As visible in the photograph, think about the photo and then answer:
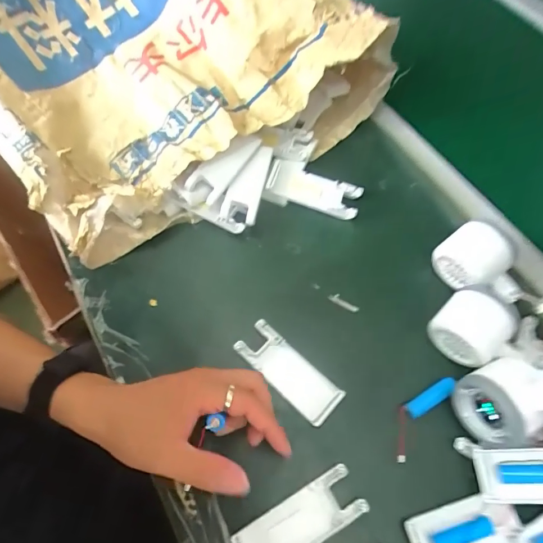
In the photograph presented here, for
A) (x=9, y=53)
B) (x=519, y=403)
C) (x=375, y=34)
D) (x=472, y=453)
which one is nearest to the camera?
(x=519, y=403)

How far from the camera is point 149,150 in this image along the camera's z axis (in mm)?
473

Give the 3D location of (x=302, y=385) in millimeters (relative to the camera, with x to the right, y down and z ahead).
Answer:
(29, 105, 367)

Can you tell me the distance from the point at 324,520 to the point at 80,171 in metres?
0.44

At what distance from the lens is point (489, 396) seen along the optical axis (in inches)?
12.23

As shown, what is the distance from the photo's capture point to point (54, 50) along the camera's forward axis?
1.693 ft

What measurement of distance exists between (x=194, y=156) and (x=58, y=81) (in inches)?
9.01

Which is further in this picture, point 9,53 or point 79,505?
point 9,53

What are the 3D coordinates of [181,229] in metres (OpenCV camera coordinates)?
(-0.103, -0.049, 0.458)

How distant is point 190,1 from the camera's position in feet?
1.68

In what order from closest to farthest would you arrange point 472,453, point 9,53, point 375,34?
1. point 472,453
2. point 375,34
3. point 9,53

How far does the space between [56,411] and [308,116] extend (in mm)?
430

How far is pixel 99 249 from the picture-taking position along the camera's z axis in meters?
0.43

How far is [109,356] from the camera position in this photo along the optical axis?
39.3 cm

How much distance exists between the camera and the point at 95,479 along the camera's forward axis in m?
0.34

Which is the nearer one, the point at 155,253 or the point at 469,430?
the point at 469,430

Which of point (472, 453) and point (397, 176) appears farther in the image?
point (397, 176)

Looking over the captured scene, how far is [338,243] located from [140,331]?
0.761 feet

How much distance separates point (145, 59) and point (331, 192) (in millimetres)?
289

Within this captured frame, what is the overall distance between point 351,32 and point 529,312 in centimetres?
34.1

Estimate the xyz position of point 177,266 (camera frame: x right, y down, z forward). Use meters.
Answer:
(-0.104, -0.005, 0.443)

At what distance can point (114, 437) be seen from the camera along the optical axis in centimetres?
28.8

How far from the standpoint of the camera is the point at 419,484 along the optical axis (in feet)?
1.10
